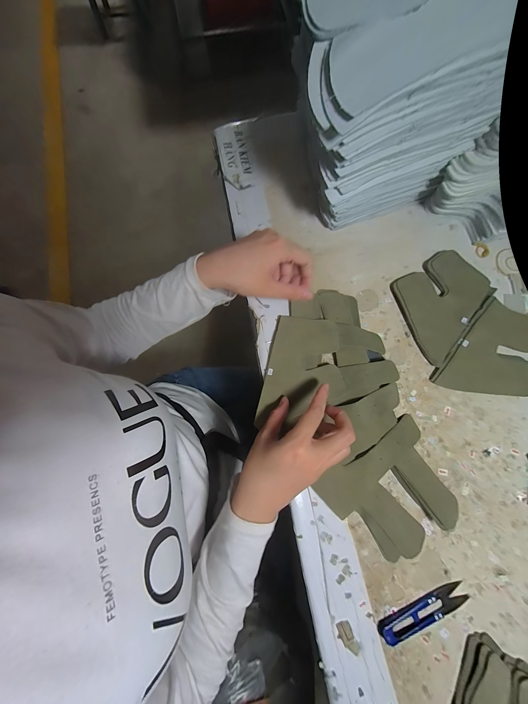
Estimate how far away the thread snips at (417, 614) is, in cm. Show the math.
Edges: (384, 641), (467, 594)
Physical size ≈ 10.1 cm
Apparent size = sqrt((467 - 384)^2 + (641 - 594)^2) = 95 px
Focal length ≈ 250 px
Depth = focal length * physical size / apparent size = 250 * 10.1 / 95 = 26.6 cm
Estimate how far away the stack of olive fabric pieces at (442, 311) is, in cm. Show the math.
Edges: (391, 283), (443, 363)
Physical size ≈ 12.9 cm
Apparent size = sqrt((443 - 391)^2 + (363 - 283)^2) = 95 px
Depth = focal length * physical size / apparent size = 250 * 12.9 / 95 = 33.9 cm
